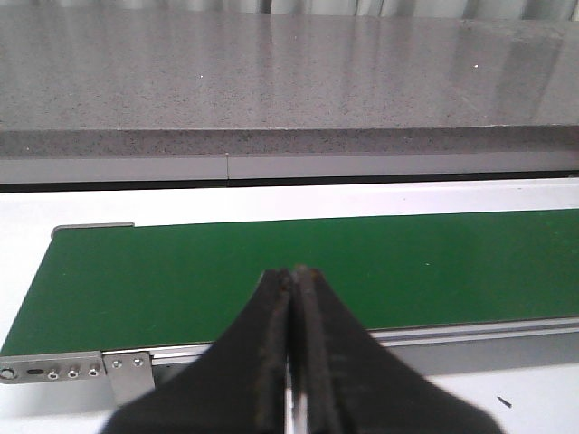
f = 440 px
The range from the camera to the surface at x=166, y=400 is 6.1 cm.
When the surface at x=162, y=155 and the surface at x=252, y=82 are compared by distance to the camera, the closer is the surface at x=162, y=155.
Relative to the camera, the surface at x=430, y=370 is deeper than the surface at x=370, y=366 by 34.8 cm.
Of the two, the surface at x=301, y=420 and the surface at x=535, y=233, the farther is the surface at x=535, y=233.
